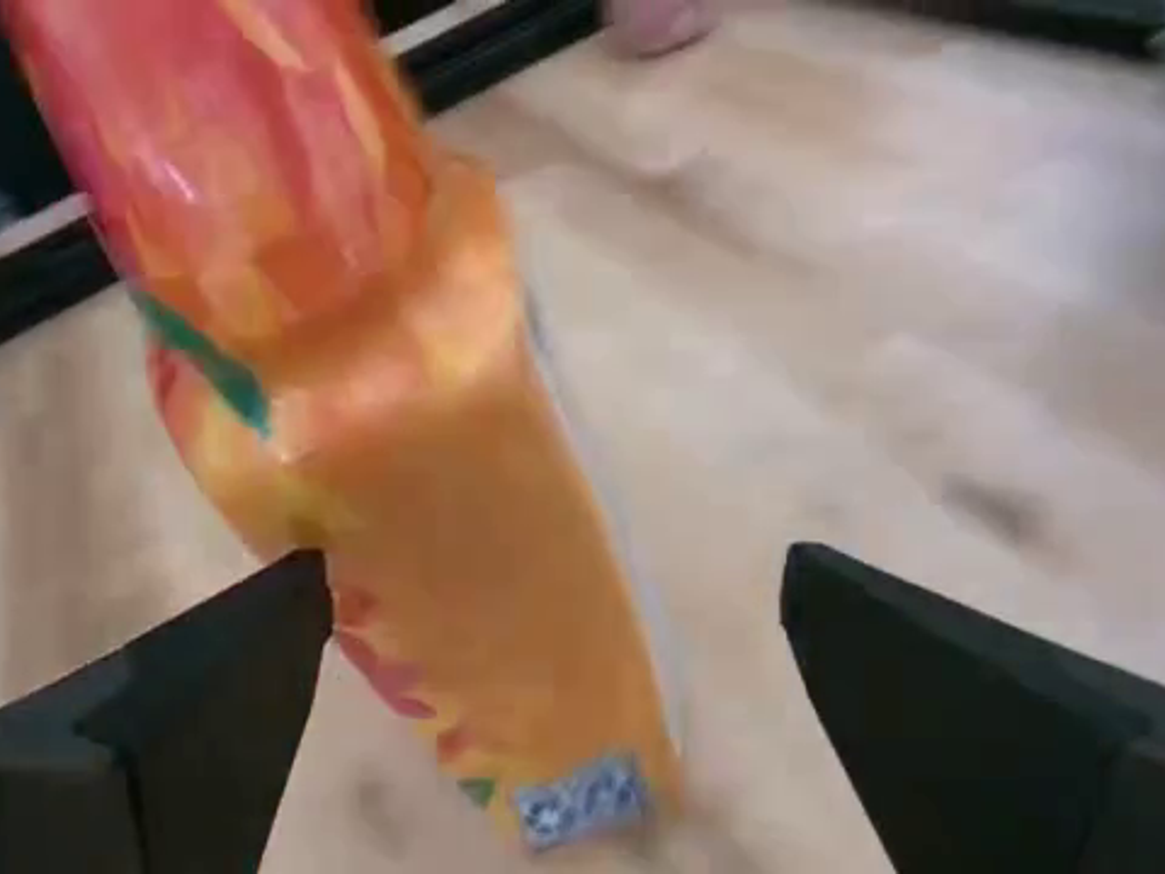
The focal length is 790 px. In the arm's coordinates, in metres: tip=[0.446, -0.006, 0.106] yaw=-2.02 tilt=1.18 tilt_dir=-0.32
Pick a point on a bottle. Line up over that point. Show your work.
Bottle: at (404, 438)
Where the gripper would land: (670, 848)
Error right in the image: about -0.014 m
Error up in the image: about 0.011 m
Image right, in the arm's axes = (cos(yaw), sin(yaw)) = (cos(-2.02), sin(-2.02)) = (-0.434, -0.901)
Image up, in the arm's axes = (-sin(yaw), cos(yaw)) = (0.901, -0.434)
Move = error right * image right + error up * image up = -0.014 * (-0.434, -0.901) + 0.011 * (0.901, -0.434) = (0.016, 0.008) m
New position = tip + move = (0.446, -0.006) + (0.016, 0.008) = (0.462, 0.002) m
Length of the move = sqrt(0.016^2 + 0.008^2) = 0.018 m
Lined up to begin with (within 0.02 m)? 0.018 < 0.02, so yes
